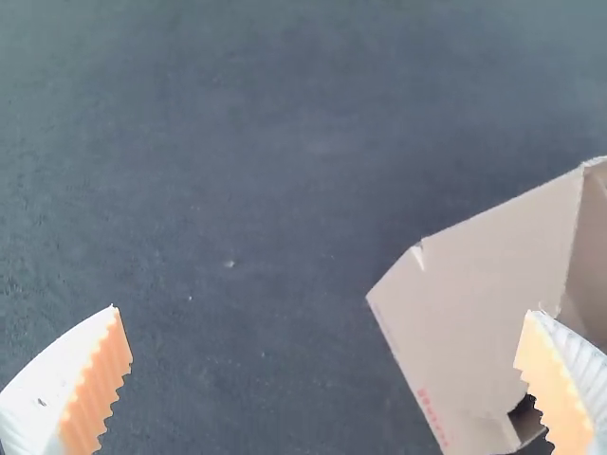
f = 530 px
- please estimate depth for point (x=378, y=71)
- roughly 46.0 cm
- distance from camera to point (x=318, y=395)?
- roughly 32.1 cm
- How far does point (x=340, y=81) lie from the point of view of this shot?
- roughly 44.3 cm
- How far off is point (x=31, y=205) from point (x=340, y=81)?
- roughly 28.1 cm
- Estimate the distance from the camera to point (x=31, y=205).
- roughly 32.7 cm
- Give me the direct distance from point (x=318, y=395) to point (x=81, y=190).
- roughly 22.1 cm
